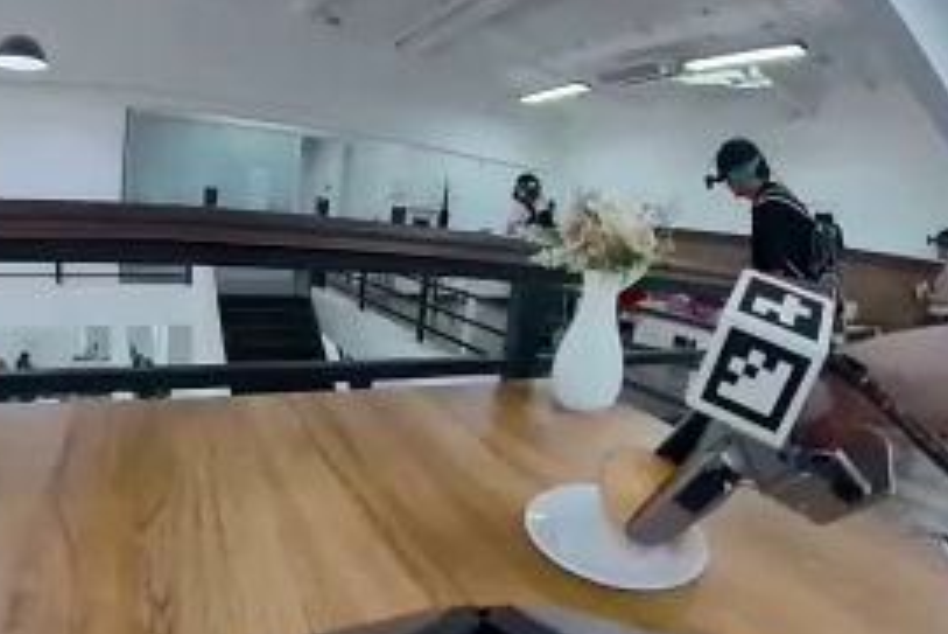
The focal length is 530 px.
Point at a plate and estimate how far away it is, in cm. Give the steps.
Location: (564, 523)
Edges: (529, 506), (693, 577)
Size in the image = √((693 − 529)² + (577 − 506)²) = 179 px
True size ≈ 14.6 cm
Depth = focal length × true size ÷ size in the image = 530 × 14.6 ÷ 179 = 43.2 cm
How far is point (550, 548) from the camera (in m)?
0.386
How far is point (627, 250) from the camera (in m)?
0.666
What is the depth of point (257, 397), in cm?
64.6
